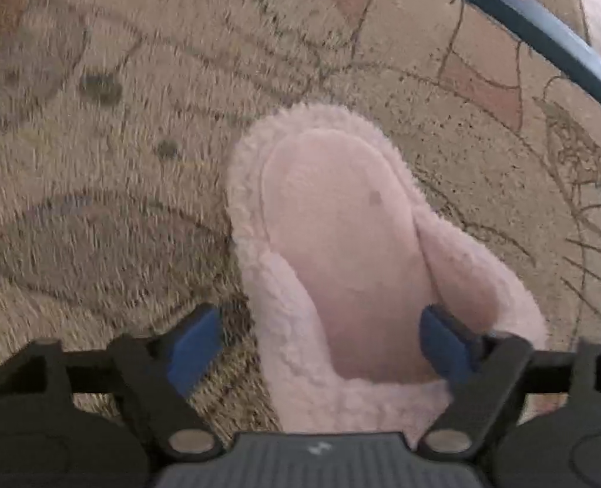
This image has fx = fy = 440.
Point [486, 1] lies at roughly thirty-two centimetres from the camera.
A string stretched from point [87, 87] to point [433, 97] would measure twenty-one centimetres.
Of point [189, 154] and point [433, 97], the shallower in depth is point [189, 154].
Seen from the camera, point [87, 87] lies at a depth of twenty centimetres.
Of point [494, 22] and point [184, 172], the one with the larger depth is point [494, 22].
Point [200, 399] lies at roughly eighteen centimetres from the camera.
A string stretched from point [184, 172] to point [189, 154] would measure one centimetre.
